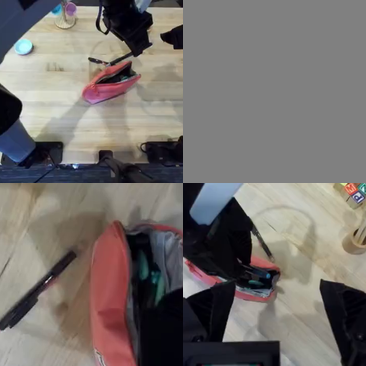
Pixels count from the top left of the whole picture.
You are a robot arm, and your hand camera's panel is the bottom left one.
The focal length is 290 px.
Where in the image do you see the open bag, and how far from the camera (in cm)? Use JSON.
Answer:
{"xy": [116, 312], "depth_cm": 31.5}

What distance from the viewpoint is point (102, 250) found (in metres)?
0.32

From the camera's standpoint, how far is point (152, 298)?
1.197 ft

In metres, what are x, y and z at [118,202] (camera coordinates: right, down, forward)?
(0.036, -0.093, 0.368)

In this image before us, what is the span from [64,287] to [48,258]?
4.3 centimetres

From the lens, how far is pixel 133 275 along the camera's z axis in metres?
0.35

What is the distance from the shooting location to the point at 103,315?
0.32 meters

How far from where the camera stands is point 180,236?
30.6 cm

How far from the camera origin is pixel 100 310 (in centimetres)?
31.9

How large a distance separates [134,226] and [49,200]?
0.11 metres

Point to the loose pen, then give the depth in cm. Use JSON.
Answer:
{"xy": [36, 290], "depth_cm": 36.3}

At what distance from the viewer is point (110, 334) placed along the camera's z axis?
12.45 inches

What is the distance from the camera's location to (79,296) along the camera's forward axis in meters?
0.38

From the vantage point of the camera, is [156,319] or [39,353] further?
[39,353]

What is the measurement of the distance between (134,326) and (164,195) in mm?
181

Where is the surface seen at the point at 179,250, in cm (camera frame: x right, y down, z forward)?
(9.8, -2.6, 30.8)

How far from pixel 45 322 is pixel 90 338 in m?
0.06

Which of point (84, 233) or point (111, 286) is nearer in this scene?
point (111, 286)

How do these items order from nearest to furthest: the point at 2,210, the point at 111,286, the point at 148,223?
the point at 111,286, the point at 2,210, the point at 148,223
